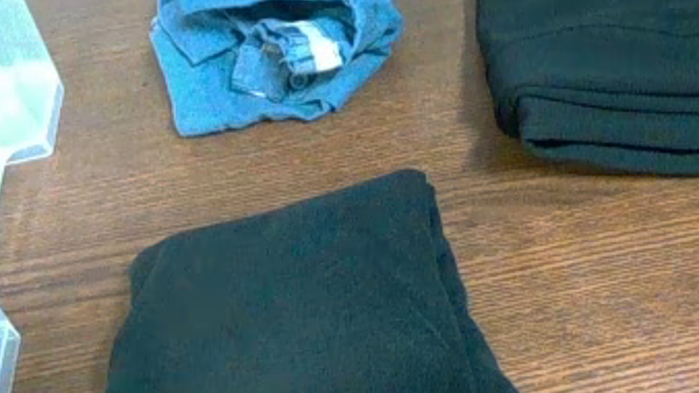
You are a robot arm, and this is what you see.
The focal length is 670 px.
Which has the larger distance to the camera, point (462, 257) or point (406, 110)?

point (406, 110)

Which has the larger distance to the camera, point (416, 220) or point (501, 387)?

point (416, 220)

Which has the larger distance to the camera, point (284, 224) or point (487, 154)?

point (487, 154)

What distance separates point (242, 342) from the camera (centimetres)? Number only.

21.0

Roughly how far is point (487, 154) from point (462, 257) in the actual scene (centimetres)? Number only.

5.7

